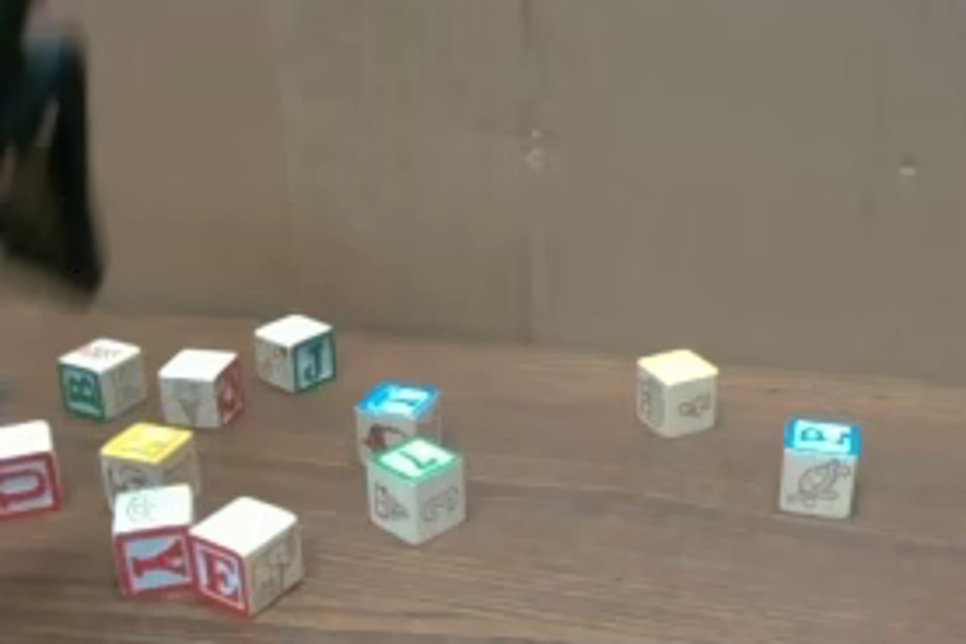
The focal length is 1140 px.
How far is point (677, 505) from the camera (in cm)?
49.0
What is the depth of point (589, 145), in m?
0.59
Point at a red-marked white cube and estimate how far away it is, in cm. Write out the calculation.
Position in the image: (19, 460)
Endpoints: (11, 424), (28, 514)
Size in pixels = √((28 - 11)² + (514 - 424)²) = 92 px
Actual size ≈ 4.0 cm
Distance = focal length · actual size / size in pixels = 1140 · 4.0 / 92 = 49.6 cm
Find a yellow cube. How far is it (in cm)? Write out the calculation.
Position in the image: (148, 460)
Endpoints: (101, 465), (195, 457)
Size in pixels = √((195 - 101)² + (465 - 457)²) = 94 px
Actual size ≈ 3.9 cm
Distance = focal length · actual size / size in pixels = 1140 · 3.9 / 94 = 47.3 cm
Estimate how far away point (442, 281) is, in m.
0.65
